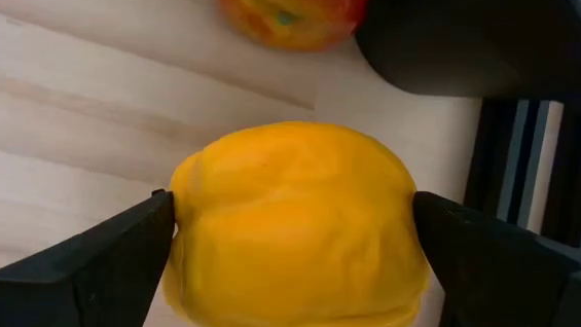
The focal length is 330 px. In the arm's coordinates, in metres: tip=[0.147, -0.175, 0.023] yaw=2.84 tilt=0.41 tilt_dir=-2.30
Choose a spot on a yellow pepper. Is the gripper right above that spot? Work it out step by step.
Yellow pepper: at (294, 227)
Spot straight below the gripper: (299, 203)
Error right in the picture ≈ -0.006 m
Error up in the picture ≈ -0.003 m
Picture right, in the arm's axes = (cos(yaw), sin(yaw)) = (cos(2.84), sin(2.84)) = (-0.955, 0.297)
Picture up, in the arm's axes = (-sin(yaw), cos(yaw)) = (-0.297, -0.955)
Move = error right × picture right + error up × picture up = -0.006 × (-0.955, 0.297) + (-0.003) × (-0.297, -0.955) = (0.007, 0.001) m
Target = tip + move = (0.147, -0.175) + (0.007, 0.001) = (0.154, -0.174) m
Length of the move = √(0.007² + 0.001²) = 0.007 m
Lined up (within 0.02 m)? 0.007 < 0.02, so yes
